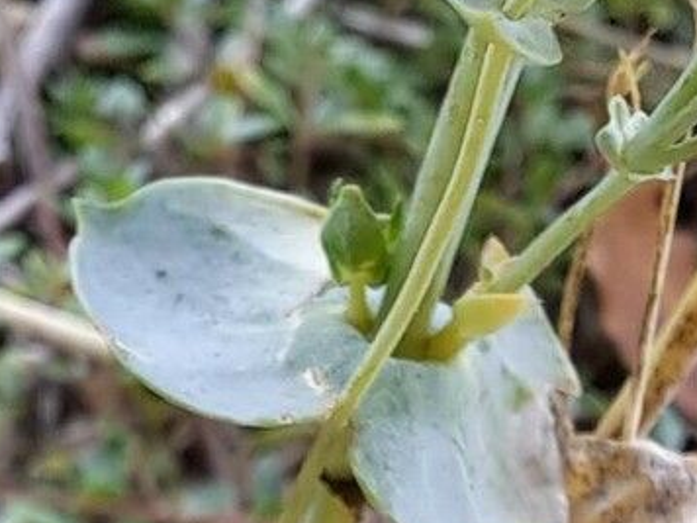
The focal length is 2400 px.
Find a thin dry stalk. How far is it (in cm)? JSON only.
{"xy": [664, 377], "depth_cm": 21.5}
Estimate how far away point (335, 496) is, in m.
0.205
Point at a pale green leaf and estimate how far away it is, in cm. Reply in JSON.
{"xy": [468, 449], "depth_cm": 20.0}
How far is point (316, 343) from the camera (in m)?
0.199
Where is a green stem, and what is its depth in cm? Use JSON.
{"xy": [353, 392], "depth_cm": 19.1}
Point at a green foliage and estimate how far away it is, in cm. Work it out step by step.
Location: (300, 347)
Opposite edges: (85, 210), (562, 508)
Apparent size = √((562 − 85)² + (508 − 210)²) = 562 px
Real size ≈ 4.7 cm
Distance from the camera = focal length × real size / apparent size = 2400 × 4.7 / 562 = 20.1 cm
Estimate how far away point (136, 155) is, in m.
0.334
